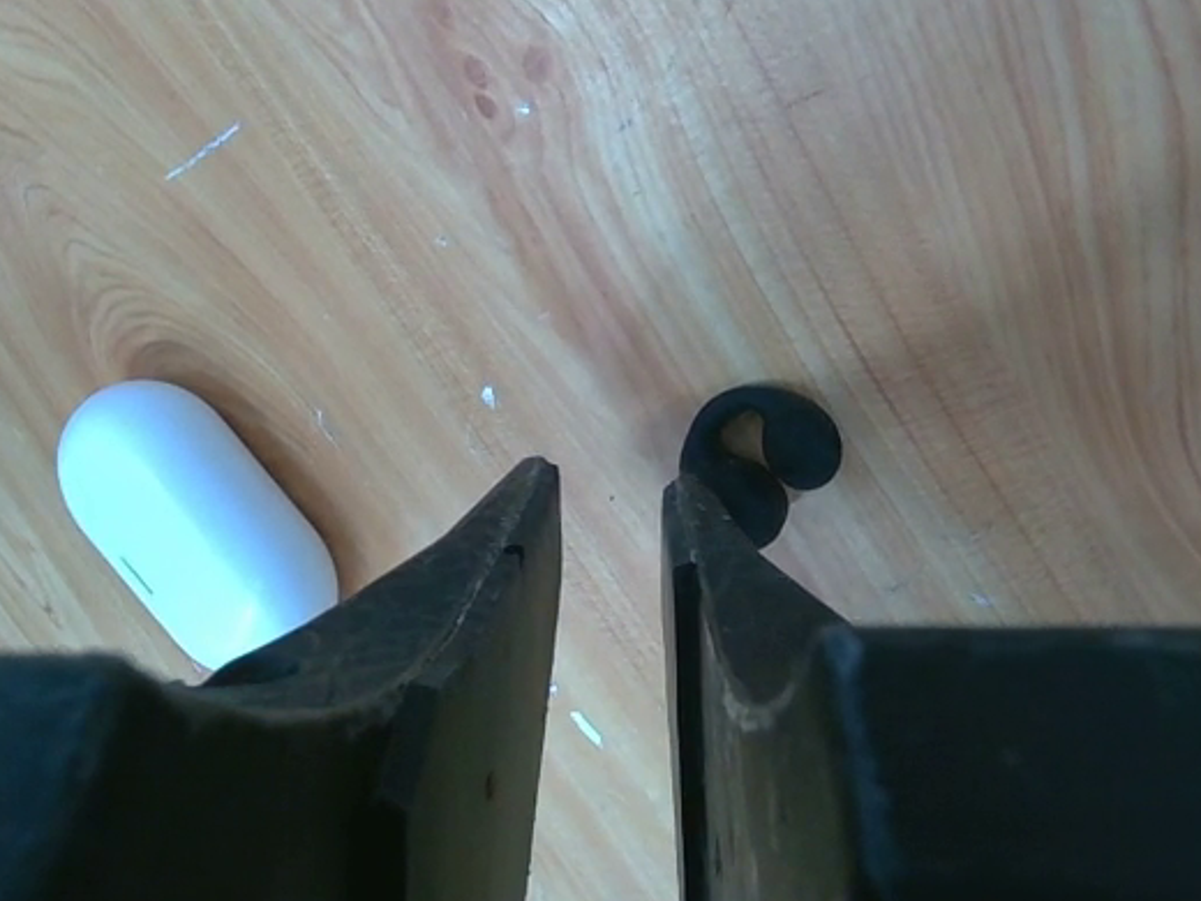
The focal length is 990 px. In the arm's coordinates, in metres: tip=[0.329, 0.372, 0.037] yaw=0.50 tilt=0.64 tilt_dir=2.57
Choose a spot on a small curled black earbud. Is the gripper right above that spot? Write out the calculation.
Small curled black earbud: at (765, 442)
Spot straight below the gripper: (654, 433)
Gap right in the image ≈ 0.020 m
Gap up in the image ≈ 0.003 m
Image right, in the arm's axes = (cos(yaw), sin(yaw)) = (cos(0.50), sin(0.50)) = (0.878, 0.479)
Image up, in the arm's axes = (-sin(yaw), cos(yaw)) = (-0.479, 0.878)
Move = gap right * image right + gap up * image up = 0.020 * (0.878, 0.479) + 0.003 * (-0.479, 0.878) = (0.016, 0.012) m
Goal = tip + move = (0.329, 0.372) + (0.016, 0.012) = (0.345, 0.384) m
Distance to move = sqrt(0.016^2 + 0.012^2) = 0.02000 m
Lined up (within 0.02 m)? 0.02000 >= 0.02, so no
